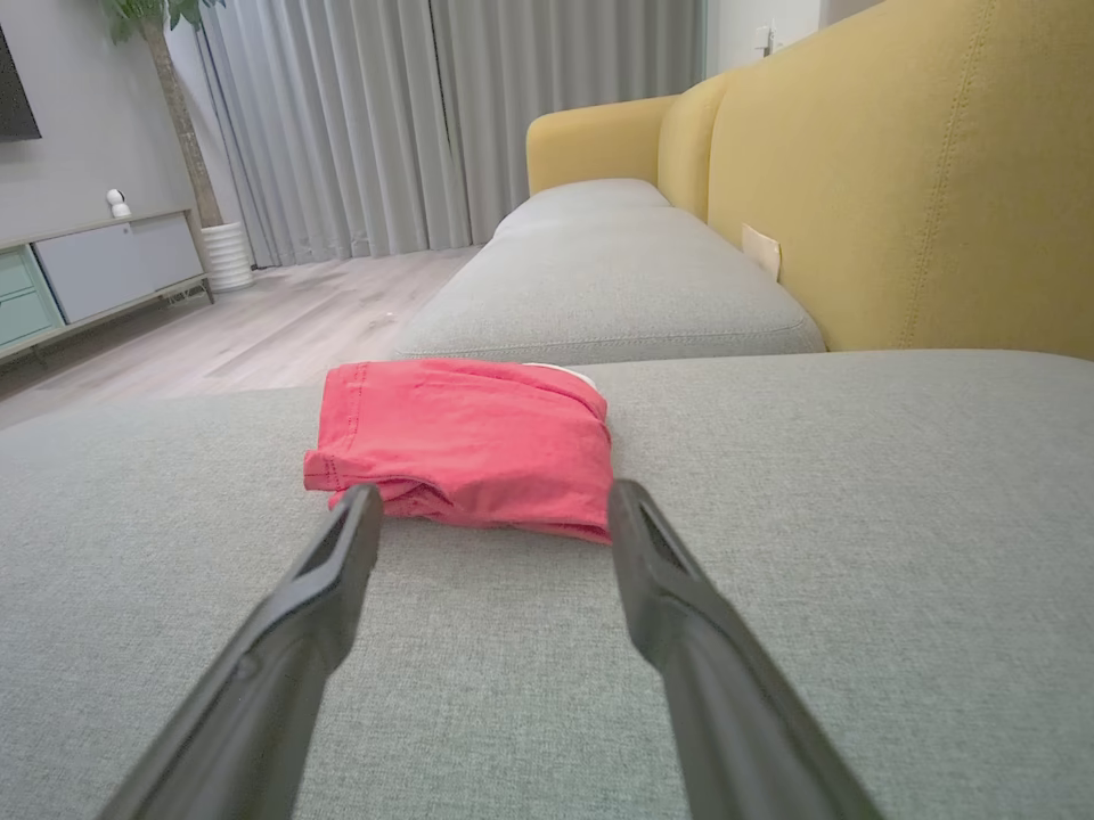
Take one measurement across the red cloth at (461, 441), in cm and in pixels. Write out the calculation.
Real size ≈ 15.6 cm
Edge pixels: (321, 424), (609, 459)
Size in pixels = sqrt((609 - 321)^2 + (459 - 424)^2) = 290 px
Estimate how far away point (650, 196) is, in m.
1.874
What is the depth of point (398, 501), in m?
0.268
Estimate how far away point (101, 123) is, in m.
2.784
